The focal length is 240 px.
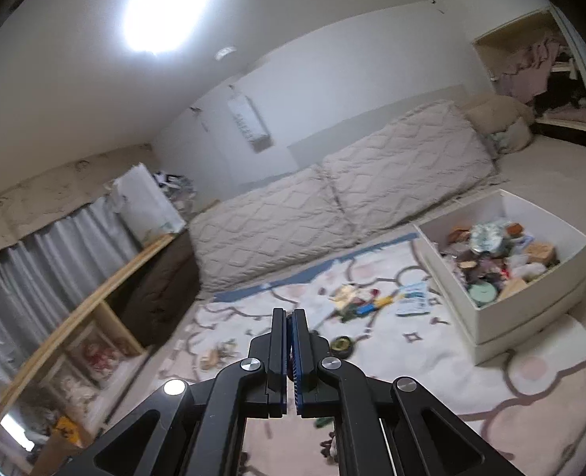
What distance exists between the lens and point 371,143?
88.9 centimetres

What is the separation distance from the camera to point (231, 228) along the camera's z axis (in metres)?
1.001

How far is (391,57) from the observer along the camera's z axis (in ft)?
3.306

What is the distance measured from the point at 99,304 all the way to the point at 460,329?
0.992m

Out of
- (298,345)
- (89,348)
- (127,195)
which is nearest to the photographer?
(298,345)

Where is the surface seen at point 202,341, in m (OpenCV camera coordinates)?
(-0.275, 0.311, 0.658)

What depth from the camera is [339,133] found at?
4.099ft

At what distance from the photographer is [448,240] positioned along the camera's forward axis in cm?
48.5

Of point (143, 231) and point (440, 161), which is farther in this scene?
point (143, 231)

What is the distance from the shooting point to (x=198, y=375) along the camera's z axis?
1.694 feet

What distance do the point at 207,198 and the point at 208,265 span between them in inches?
28.18

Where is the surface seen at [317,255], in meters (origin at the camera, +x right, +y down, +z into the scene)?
(0.088, 0.064, 0.876)

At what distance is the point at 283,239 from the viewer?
926mm

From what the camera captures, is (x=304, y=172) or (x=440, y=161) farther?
(x=304, y=172)

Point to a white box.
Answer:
[502, 266]

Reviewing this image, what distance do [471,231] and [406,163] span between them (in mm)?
488

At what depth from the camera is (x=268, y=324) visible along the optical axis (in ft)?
2.055

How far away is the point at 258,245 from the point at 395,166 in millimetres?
609
